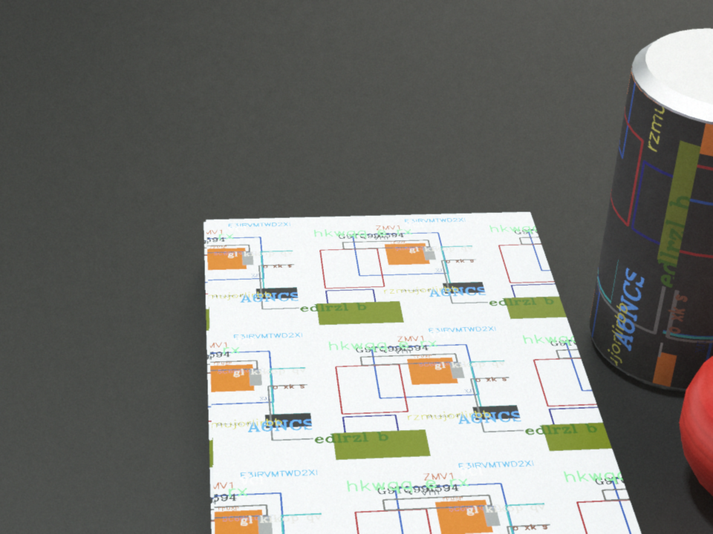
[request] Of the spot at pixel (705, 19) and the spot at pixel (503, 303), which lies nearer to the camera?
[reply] spot at pixel (503, 303)
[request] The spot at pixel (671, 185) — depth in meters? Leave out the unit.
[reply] 0.500
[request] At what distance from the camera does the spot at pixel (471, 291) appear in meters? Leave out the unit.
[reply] 0.564
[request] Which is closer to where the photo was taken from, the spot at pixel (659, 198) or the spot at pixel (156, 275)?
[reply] spot at pixel (659, 198)
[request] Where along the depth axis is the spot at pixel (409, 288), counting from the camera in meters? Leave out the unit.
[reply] 0.564
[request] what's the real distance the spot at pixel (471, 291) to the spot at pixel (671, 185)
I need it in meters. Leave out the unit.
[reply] 0.098
